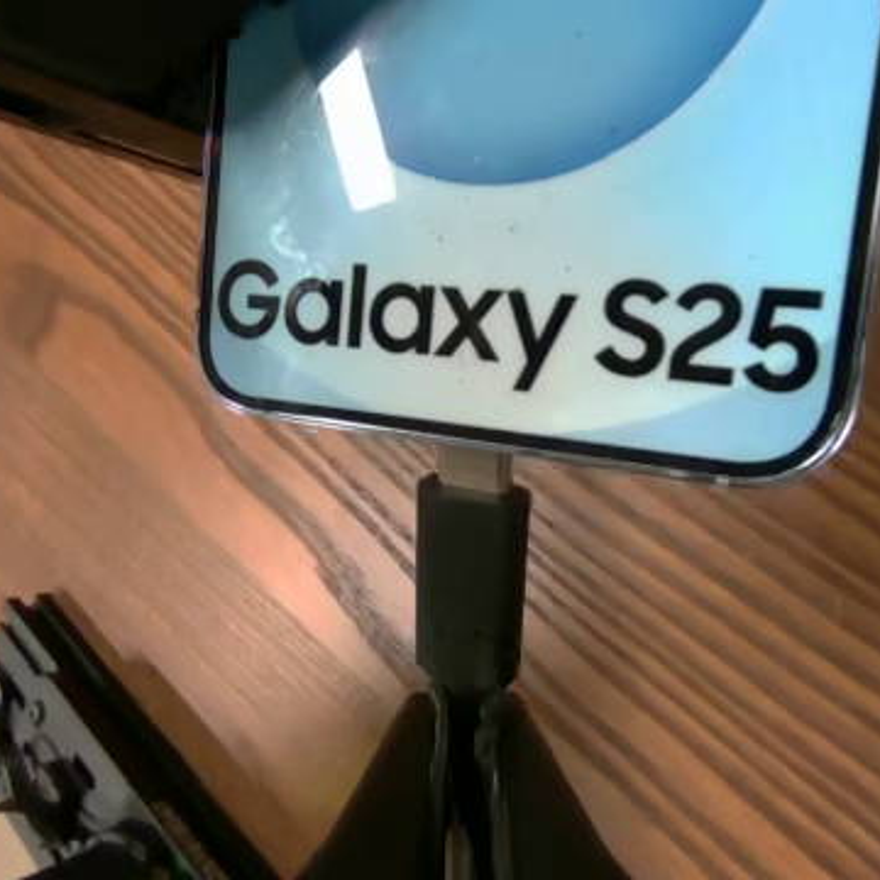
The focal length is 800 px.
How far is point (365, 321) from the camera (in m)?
0.08
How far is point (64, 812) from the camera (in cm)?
28.9
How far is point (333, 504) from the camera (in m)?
0.27
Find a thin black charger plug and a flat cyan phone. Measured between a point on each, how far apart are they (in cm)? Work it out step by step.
Thin black charger plug: at (475, 583), depth ≈ 8.7 cm
Flat cyan phone: at (548, 223), depth ≈ 7.6 cm
Offset across the image ≈ 3.7 cm
Depth offset = 8.7 - 7.6 = 1.1 cm
Straight-line distance = √(offset across the image² + depth offset²) = √(3.7² + 1.1²) = 3.9 cm
